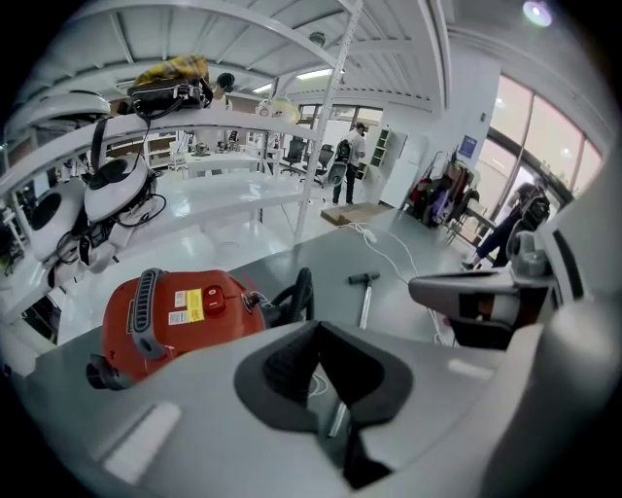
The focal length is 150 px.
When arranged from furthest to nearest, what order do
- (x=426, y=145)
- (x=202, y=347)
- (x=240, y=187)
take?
(x=426, y=145) → (x=240, y=187) → (x=202, y=347)

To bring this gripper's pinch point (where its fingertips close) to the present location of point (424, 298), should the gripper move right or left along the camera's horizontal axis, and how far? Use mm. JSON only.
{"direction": "right", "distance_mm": 87}

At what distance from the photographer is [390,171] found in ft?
9.24

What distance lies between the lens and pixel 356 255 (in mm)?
1123

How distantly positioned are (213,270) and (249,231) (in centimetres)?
105.4

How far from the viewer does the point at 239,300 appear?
0.23 meters

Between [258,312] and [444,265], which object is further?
[444,265]

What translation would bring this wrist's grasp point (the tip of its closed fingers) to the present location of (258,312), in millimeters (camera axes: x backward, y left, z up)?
(-172, 127, -80)

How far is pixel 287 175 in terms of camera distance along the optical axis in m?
4.04

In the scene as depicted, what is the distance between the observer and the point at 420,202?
2.67 meters

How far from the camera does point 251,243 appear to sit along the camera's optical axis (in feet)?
3.61

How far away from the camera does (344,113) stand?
330.8 centimetres

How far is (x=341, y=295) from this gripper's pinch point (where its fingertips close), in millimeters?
726

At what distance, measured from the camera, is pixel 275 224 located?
1517 millimetres

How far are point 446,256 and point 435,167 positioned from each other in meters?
1.88

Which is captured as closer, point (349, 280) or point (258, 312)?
point (258, 312)

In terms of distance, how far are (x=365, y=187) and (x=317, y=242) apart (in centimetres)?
281.3

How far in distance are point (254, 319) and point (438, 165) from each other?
3.58 m

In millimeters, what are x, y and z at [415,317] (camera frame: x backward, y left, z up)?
(-748, -614, -421)

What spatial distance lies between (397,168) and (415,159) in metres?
0.44

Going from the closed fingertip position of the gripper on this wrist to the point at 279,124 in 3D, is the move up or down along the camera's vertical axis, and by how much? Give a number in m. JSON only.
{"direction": "up", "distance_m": 0.588}

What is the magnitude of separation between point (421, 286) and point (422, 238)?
230.6cm

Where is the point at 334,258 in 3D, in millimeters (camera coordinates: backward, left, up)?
(-1033, -141, -67)

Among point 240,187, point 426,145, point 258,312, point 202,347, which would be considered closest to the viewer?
point 202,347

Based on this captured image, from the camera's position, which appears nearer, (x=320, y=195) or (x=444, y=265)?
(x=444, y=265)

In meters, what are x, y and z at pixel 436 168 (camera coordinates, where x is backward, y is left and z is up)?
(-2.159, -2.374, 1.564)

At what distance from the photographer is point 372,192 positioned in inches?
125.22
